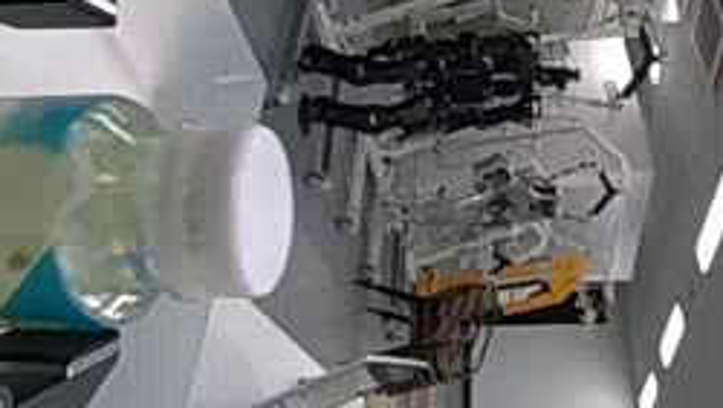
So how far away from us is the spot at 218,68 in this picture? Answer in m.
0.44
Estimate the camera's range to the spot at 362,68. Answer in m.
2.88
Camera distance of the spot at 4,122? Answer in m.
0.15
Relative to the camera, is the spot at 290,10 farther off than the spot at 707,313?
no
Which one's nearer, the spot at 209,36 or the spot at 698,308?
spot at 209,36
